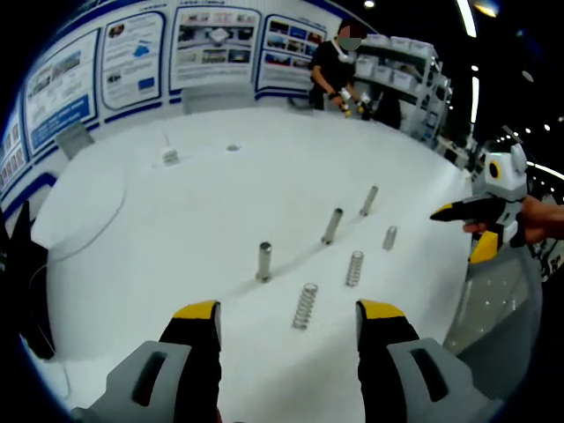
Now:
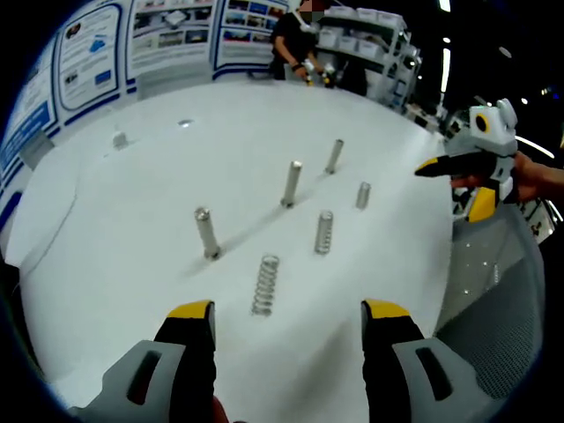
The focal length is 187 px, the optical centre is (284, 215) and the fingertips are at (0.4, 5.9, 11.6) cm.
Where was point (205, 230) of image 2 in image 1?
[263, 259]
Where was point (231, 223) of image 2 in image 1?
[279, 252]
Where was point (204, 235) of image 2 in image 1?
[260, 263]
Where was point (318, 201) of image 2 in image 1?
[352, 241]
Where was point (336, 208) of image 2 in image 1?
[366, 248]
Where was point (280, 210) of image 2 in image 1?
[320, 246]
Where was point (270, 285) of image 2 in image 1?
[309, 307]
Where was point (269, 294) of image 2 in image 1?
[307, 313]
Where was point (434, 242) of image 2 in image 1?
[447, 280]
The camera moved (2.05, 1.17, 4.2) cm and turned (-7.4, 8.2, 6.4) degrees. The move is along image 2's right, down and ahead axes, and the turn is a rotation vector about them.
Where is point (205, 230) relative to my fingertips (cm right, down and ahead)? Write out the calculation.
In image 1: (263, 259)
Lens distortion: too large to triangulate
Depth by eye ≈ 13.3 cm
Right of the camera ≈ -6.0 cm
Down from the camera ≈ 1.1 cm
From the fingertips = (right, down, depth) - fingertips = (-6.0, 1.1, 13.3) - (0.4, 5.9, 11.6) = (-6.4, -4.8, 1.7) cm
Between the fingers? no
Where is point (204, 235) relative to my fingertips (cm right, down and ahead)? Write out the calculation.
In image 1: (260, 263)
Lens distortion: too large to triangulate
Depth by eye ≈ 13.7 cm
Right of the camera ≈ -6.4 cm
Down from the camera ≈ 1.6 cm
From the fingertips = (right, down, depth) - fingertips = (-6.4, 1.6, 13.7) - (0.4, 5.9, 11.6) = (-6.8, -4.3, 2.1) cm
Between the fingers? no
